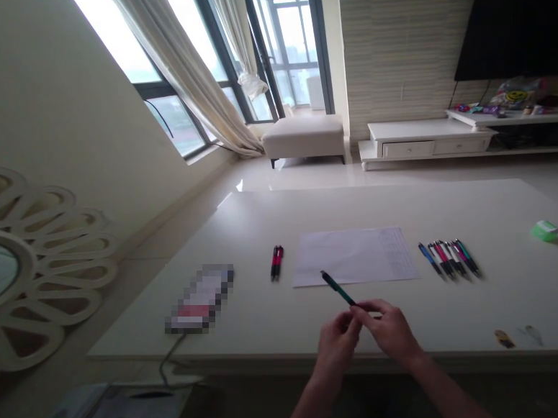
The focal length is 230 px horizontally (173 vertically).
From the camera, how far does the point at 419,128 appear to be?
61.08 inches

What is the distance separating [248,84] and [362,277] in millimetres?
2680

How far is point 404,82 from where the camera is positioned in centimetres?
152.4

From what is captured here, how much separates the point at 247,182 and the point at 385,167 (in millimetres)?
1505

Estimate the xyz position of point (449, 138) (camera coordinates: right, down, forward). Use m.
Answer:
(1.234, -0.681, 1.364)

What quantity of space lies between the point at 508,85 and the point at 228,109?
2.289m

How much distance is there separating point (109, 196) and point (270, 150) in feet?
3.658

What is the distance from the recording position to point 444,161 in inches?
64.58

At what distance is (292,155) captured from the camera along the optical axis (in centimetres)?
203.7

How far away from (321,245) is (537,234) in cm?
59.1

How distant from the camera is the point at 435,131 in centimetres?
144.8

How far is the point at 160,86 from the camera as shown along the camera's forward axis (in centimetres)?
174.9

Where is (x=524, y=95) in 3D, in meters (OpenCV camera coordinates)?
(1.822, -1.135, 1.196)

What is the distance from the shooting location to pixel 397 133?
1.531 m

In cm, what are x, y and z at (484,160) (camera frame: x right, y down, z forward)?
(156.5, -48.4, 139.1)

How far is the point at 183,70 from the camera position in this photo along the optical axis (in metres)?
1.626

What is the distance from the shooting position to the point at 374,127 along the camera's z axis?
1743 millimetres
